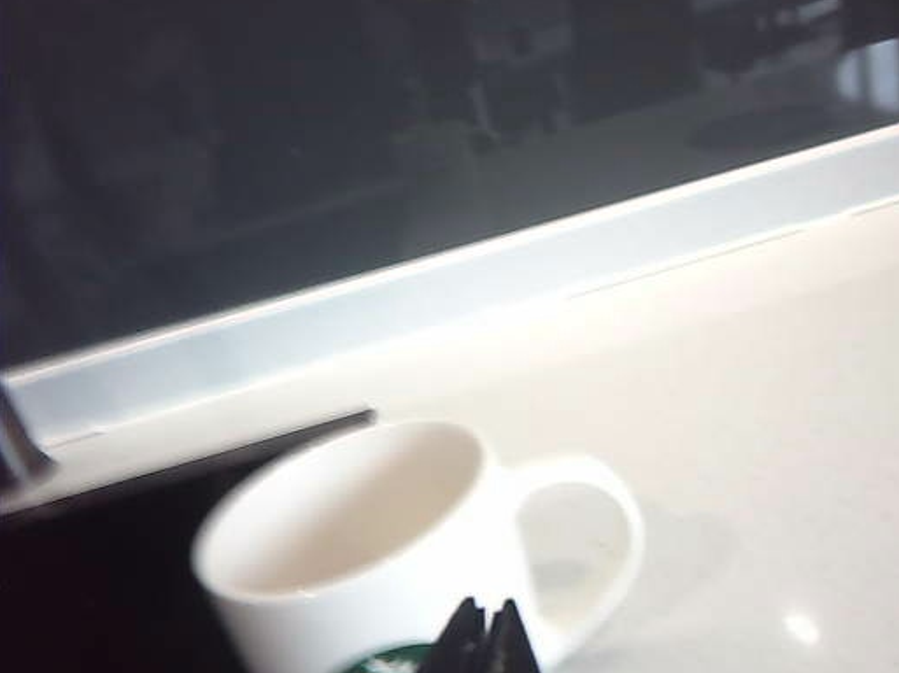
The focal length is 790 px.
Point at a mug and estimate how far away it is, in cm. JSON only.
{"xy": [298, 602], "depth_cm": 20.1}
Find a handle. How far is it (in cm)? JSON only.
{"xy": [554, 640], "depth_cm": 27.3}
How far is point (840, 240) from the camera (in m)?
0.558
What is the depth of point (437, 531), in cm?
20.9
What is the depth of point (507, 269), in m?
0.595
